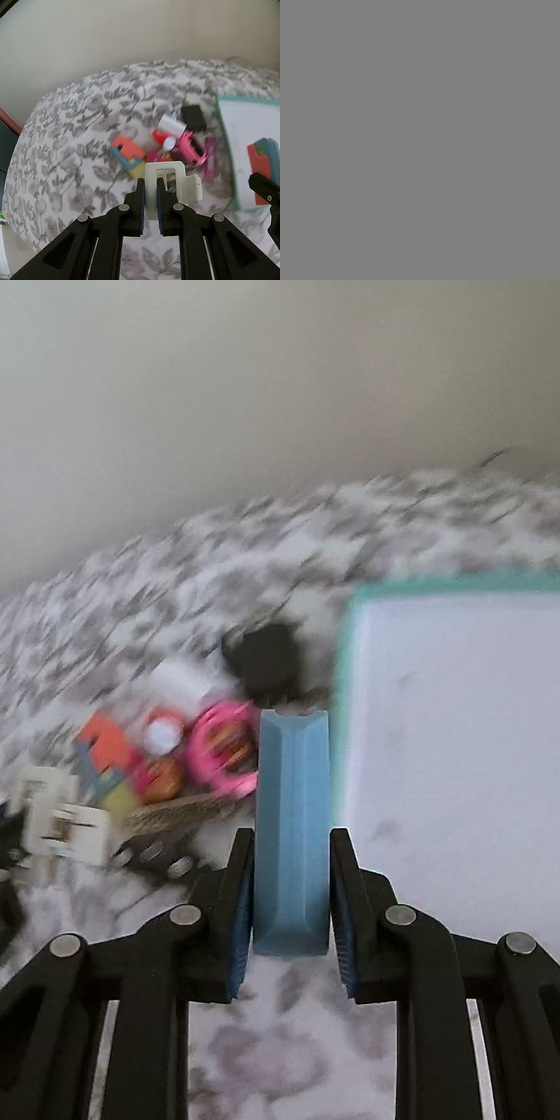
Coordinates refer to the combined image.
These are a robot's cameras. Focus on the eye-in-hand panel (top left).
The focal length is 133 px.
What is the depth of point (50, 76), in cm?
47.9
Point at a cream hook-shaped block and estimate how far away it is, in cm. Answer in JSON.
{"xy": [171, 179], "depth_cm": 11.3}
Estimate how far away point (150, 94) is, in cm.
33.1
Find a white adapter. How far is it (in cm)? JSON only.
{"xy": [172, 127], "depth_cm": 21.3}
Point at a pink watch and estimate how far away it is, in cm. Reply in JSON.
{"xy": [191, 152], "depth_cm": 19.7}
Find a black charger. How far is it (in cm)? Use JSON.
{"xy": [193, 118], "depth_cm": 24.0}
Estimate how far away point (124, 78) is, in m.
0.40
